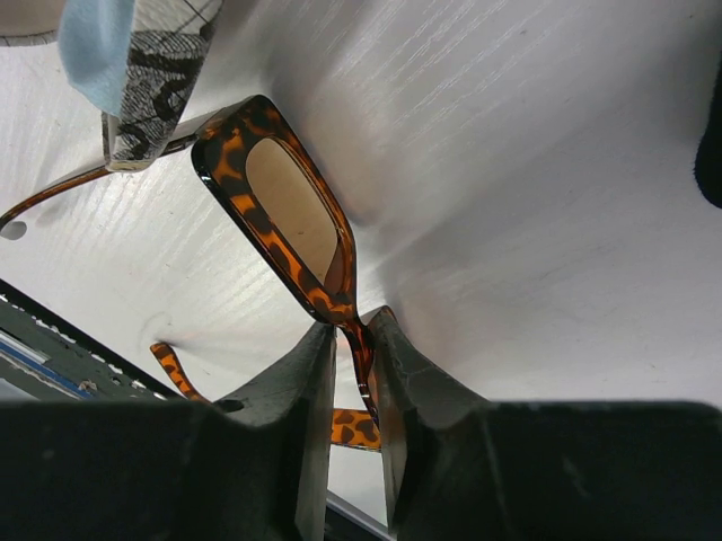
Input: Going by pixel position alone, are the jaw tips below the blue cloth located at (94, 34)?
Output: Yes.
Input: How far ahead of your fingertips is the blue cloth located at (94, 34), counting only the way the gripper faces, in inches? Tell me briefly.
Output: 0.5 inches more.
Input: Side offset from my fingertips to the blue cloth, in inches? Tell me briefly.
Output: Roughly 2.1 inches to the left for the blue cloth.
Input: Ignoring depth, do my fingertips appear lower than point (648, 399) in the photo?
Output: No.
